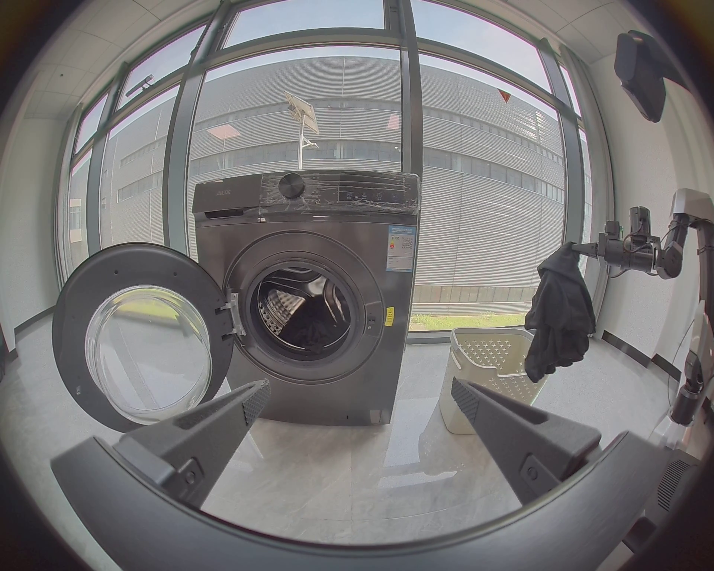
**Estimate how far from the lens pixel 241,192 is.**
Approx. 40.0 cm

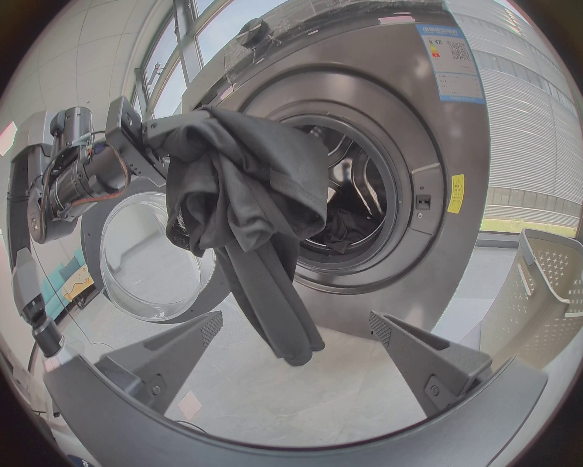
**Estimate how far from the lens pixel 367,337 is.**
Approx. 42.2 cm

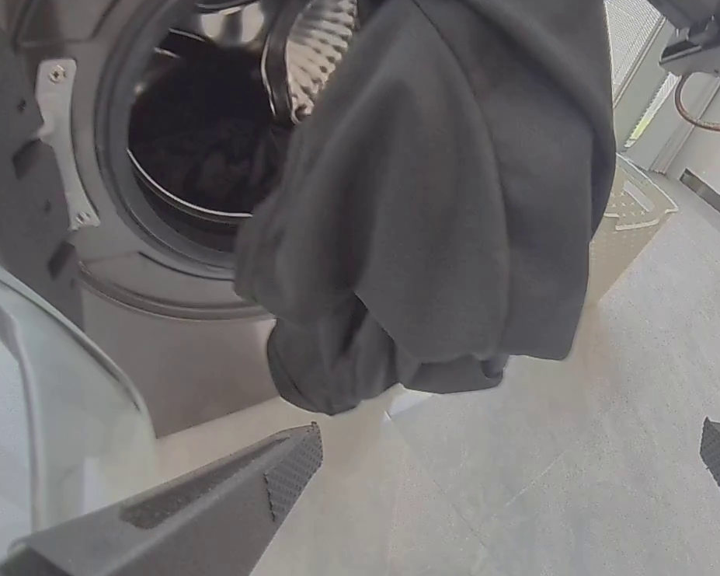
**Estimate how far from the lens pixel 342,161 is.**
Approx. 15.0 cm

